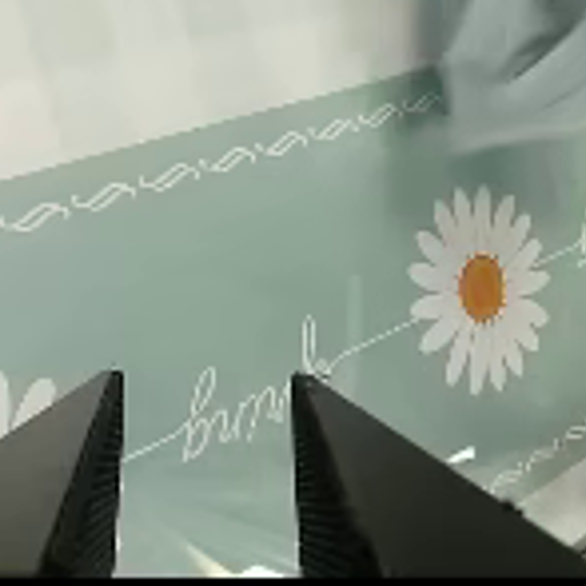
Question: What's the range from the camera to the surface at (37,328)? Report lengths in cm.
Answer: It's 39.4 cm away.

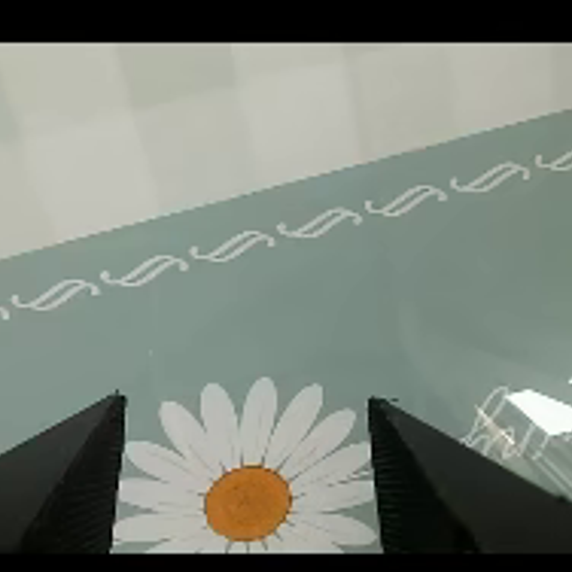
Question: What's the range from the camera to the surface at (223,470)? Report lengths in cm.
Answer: It's 30.6 cm away.

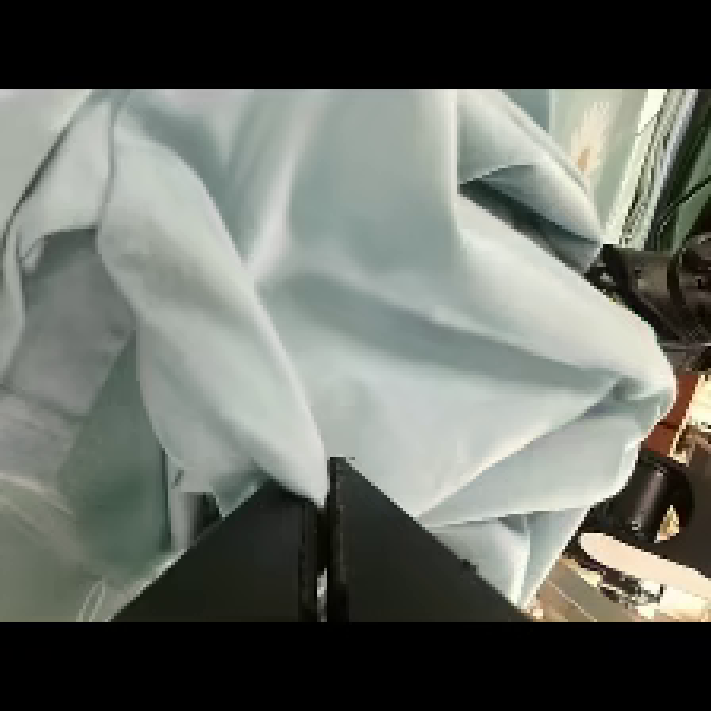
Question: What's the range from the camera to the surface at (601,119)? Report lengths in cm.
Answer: It's 60.5 cm away.

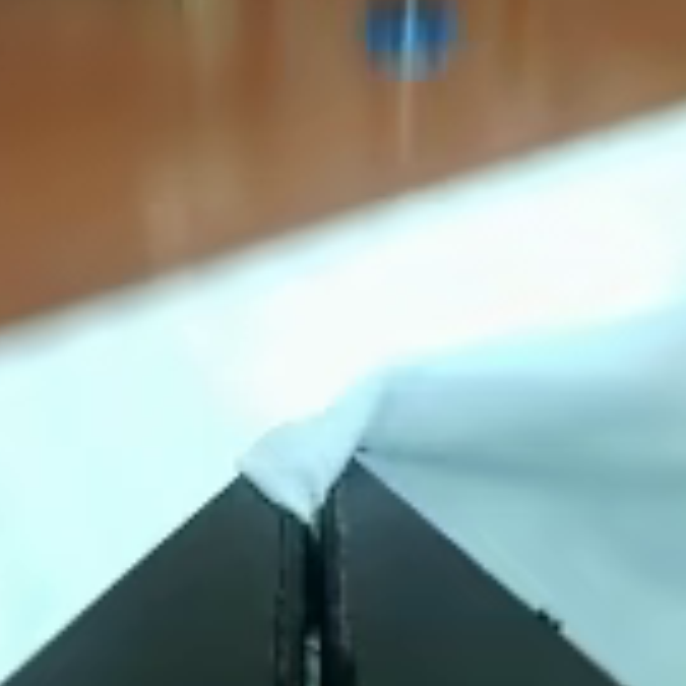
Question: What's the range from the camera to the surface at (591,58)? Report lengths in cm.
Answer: It's 123.3 cm away.

